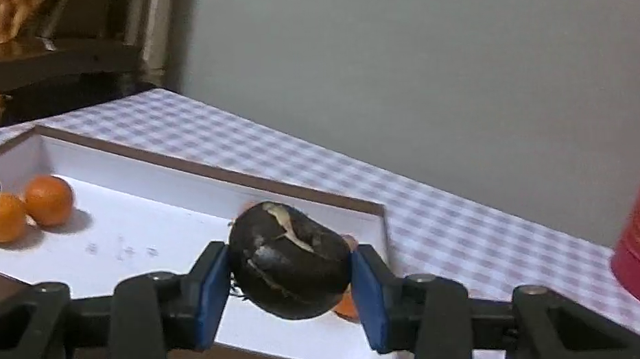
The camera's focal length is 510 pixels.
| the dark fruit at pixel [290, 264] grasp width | 36 millimeters |
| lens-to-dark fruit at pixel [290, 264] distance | 134 millimeters |
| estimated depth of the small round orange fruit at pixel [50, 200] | 360 millimeters |
